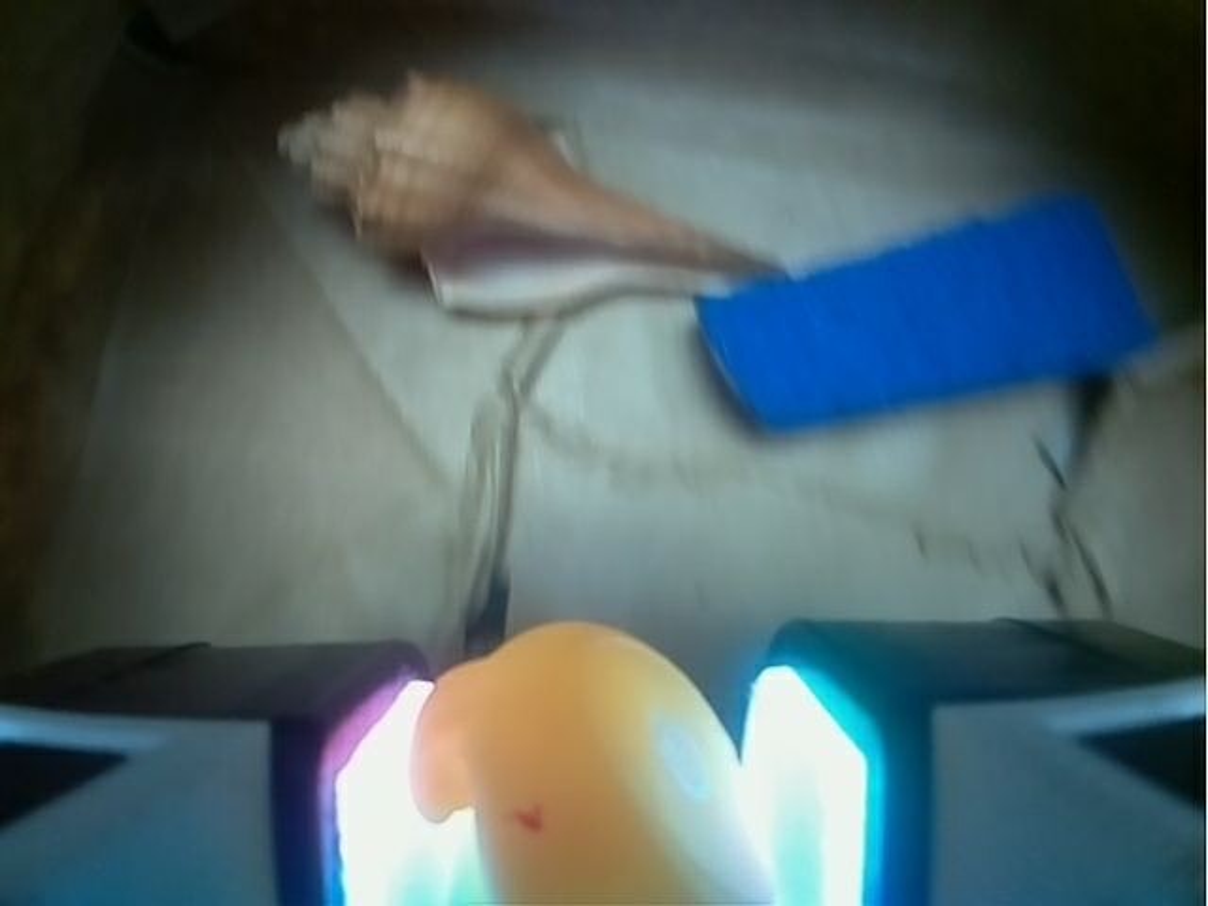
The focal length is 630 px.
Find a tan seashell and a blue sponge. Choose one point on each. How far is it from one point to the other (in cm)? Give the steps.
Tan seashell: at (497, 197), depth ≈ 9.8 cm
Blue sponge: at (927, 312), depth ≈ 9.3 cm
Offset in the image plane ≈ 6.9 cm
Depth offset = 9.8 - 9.3 = 0.5 cm
Total distance = √(offset in the image plane² + depth offset²) = √(6.9² + 0.5²) = 6.9 cm
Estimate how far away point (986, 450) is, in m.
0.109
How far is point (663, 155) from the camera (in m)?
0.114
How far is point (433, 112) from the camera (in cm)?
9.2
